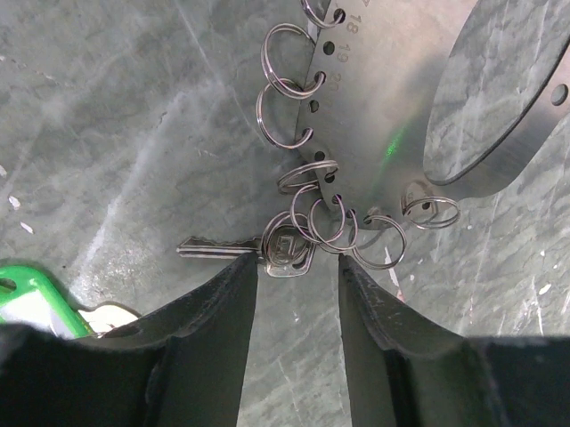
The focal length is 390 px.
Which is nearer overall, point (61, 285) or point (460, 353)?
point (460, 353)

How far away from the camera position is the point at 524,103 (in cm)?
15.6

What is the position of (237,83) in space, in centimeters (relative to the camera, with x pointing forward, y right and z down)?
(12.5, -1.5, -4.2)

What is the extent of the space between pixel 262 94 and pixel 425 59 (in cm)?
6.1

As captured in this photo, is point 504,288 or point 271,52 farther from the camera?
point 504,288

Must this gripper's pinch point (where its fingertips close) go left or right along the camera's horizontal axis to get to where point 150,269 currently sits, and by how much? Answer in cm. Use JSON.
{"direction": "left", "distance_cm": 5.4}

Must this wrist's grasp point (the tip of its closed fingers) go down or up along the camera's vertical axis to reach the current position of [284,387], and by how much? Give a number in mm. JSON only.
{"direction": "down", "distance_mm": 68}

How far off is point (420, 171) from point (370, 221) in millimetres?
29

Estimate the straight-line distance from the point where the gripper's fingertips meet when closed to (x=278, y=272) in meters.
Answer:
0.013

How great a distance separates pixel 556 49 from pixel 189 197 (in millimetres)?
158

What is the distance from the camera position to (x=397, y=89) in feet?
0.452

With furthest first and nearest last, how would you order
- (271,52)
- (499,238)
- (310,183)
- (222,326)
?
(499,238) → (310,183) → (271,52) → (222,326)

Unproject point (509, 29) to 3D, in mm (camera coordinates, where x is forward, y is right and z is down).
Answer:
(141, 86, -71)

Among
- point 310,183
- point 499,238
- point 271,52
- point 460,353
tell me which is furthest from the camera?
point 499,238

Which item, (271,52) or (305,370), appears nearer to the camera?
(271,52)

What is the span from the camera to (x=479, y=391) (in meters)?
0.031

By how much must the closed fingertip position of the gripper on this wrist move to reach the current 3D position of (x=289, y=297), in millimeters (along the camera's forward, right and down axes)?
(18, -3, 18)

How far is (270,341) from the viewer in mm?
175

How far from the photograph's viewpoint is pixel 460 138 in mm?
155

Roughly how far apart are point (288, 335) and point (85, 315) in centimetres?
8.3

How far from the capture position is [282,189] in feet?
0.476

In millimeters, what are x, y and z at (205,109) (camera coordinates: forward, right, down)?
(127, -26, -34)

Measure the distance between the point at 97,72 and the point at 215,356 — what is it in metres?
0.087

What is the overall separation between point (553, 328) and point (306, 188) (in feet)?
0.664

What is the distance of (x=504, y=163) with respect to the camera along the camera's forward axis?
0.167 metres

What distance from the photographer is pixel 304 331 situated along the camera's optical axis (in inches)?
6.98

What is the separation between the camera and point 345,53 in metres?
0.128
